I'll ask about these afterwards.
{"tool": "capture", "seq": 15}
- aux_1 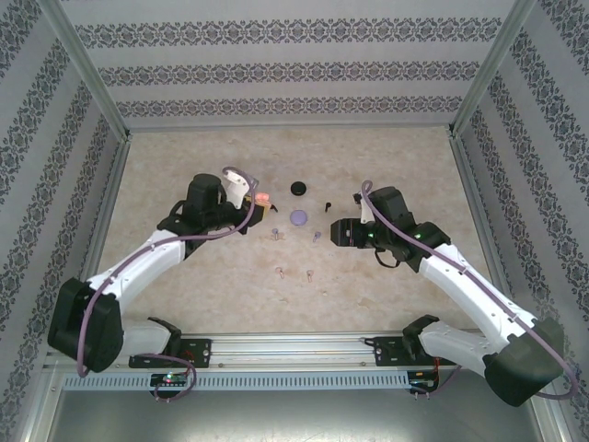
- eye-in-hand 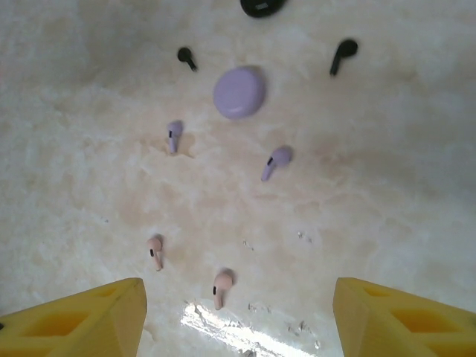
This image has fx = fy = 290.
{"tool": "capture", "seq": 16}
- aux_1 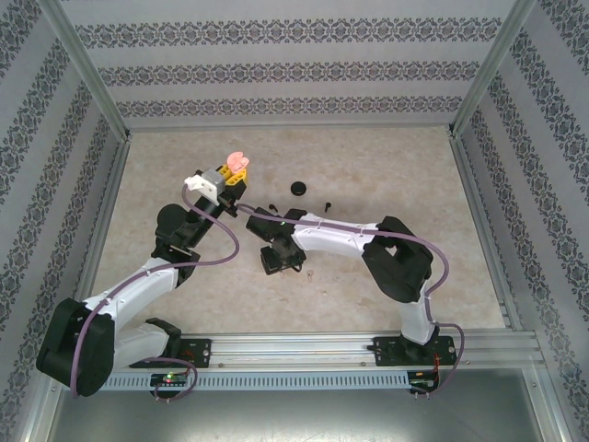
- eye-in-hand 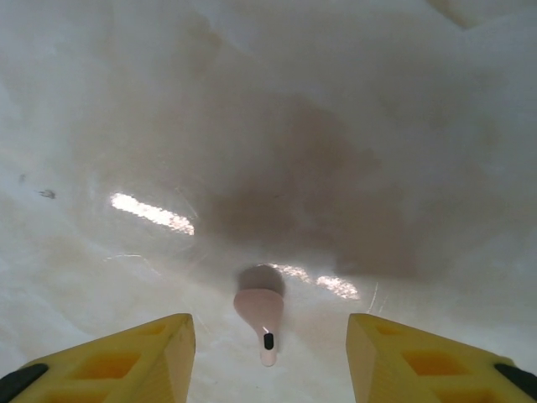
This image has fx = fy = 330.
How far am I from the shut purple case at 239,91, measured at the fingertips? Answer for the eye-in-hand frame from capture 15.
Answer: Around 21.3 centimeters to the shut purple case at 239,91.
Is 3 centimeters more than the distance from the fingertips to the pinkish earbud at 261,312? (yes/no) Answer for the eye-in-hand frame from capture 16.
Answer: yes
